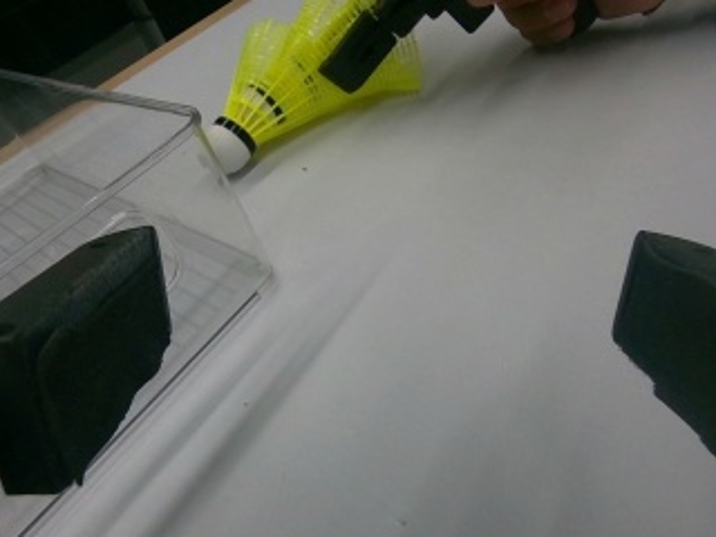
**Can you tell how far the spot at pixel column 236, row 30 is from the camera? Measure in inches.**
18.1 in

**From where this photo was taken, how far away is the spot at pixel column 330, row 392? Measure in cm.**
16.7 cm

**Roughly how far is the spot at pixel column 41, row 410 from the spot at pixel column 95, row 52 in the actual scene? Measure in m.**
1.935 m

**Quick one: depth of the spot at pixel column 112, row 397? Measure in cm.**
7.6 cm

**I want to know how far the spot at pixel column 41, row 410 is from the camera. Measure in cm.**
6.3 cm

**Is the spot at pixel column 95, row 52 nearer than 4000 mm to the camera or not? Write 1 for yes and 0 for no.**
1

